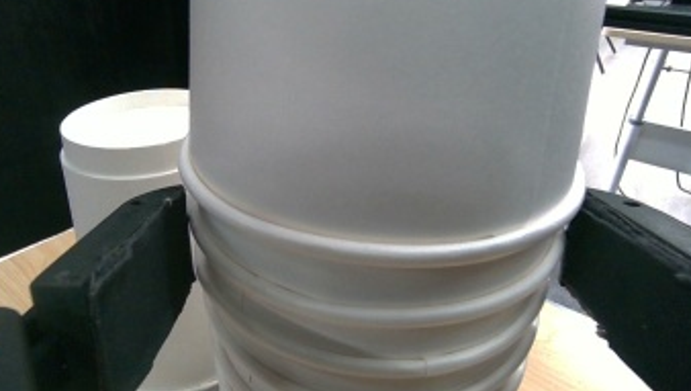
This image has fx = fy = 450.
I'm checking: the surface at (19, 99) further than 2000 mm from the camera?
no
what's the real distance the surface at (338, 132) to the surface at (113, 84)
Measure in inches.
51.5 in
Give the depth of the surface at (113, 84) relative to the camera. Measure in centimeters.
116.8 cm
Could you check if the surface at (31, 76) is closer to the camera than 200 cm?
yes
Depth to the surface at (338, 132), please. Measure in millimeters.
55 mm
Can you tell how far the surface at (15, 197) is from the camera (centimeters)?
107.2 cm
